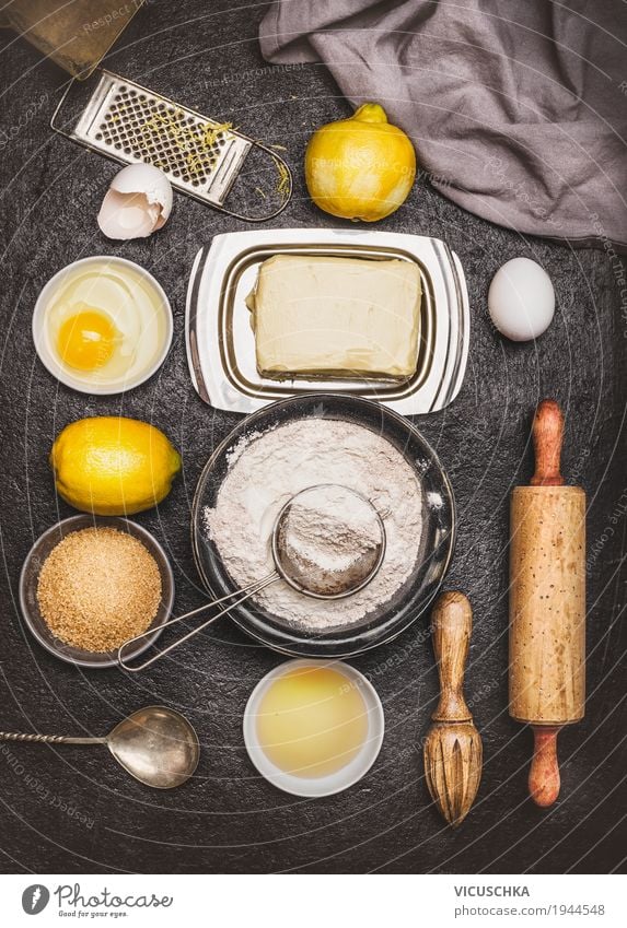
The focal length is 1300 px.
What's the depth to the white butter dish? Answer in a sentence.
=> The camera is 34.2 inches from the white butter dish.
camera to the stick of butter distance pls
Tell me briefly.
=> About 33.4 inches from the camera.
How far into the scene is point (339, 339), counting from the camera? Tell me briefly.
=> Depth: 33.4 inches.
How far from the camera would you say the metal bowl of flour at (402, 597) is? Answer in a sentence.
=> The depth is 32.8 inches.
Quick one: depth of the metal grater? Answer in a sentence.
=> The metal grater sits about 34.5 inches away.
